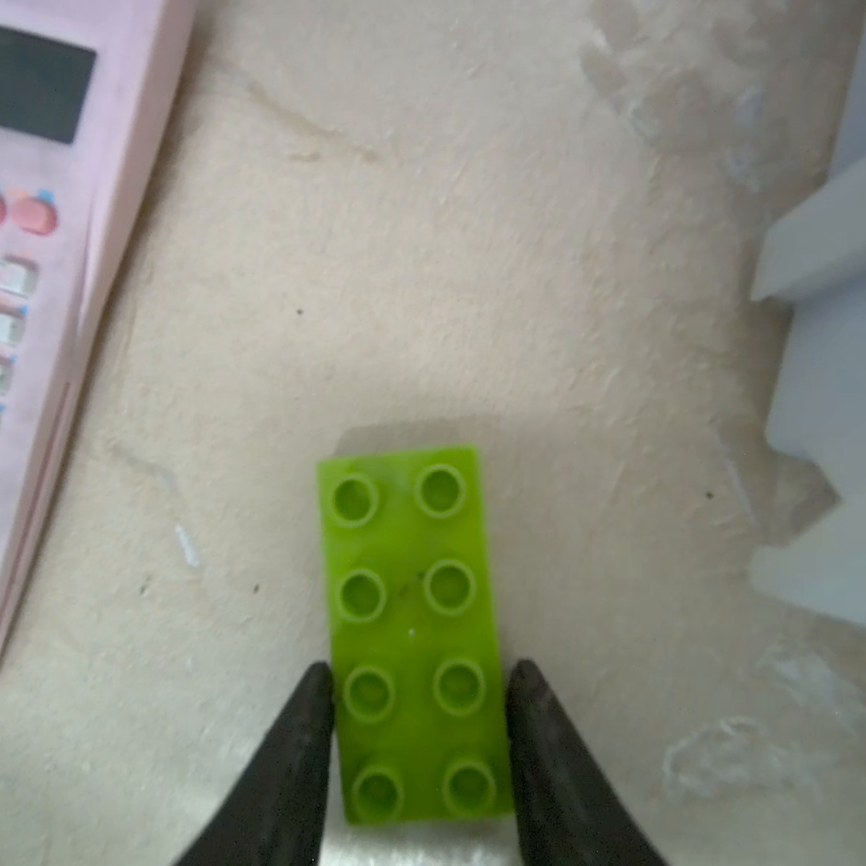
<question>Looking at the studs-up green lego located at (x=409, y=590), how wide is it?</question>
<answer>3.0 cm</answer>
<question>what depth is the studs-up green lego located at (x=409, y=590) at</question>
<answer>8.9 cm</answer>
